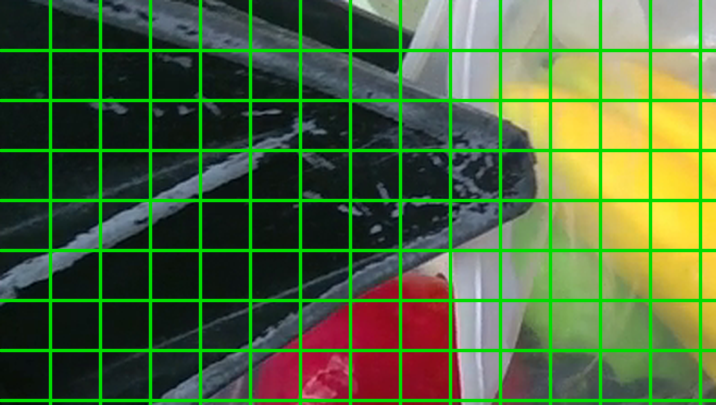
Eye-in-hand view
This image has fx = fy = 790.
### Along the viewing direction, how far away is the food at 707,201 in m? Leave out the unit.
0.170

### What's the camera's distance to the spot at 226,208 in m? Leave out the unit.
0.097

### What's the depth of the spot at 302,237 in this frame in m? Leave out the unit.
0.102

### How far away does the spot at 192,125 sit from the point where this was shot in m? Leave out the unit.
0.092

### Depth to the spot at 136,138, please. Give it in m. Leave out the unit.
0.092

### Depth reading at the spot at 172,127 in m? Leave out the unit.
0.092

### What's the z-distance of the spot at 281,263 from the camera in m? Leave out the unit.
0.103

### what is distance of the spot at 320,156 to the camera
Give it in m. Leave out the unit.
0.097

